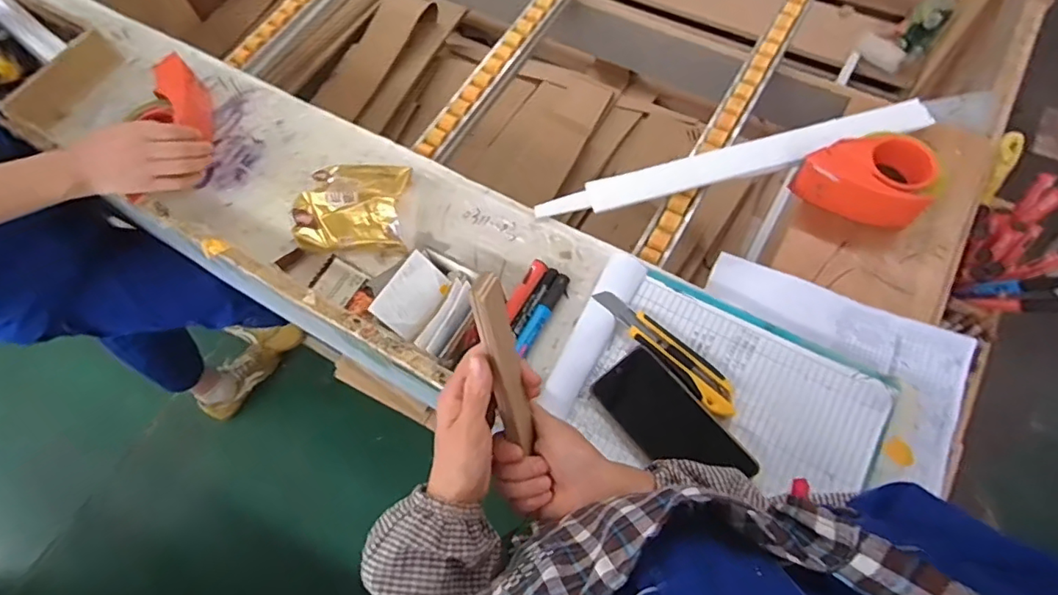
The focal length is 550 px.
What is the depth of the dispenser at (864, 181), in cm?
70.3
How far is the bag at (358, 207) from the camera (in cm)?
67.3
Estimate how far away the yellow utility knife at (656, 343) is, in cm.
59.5
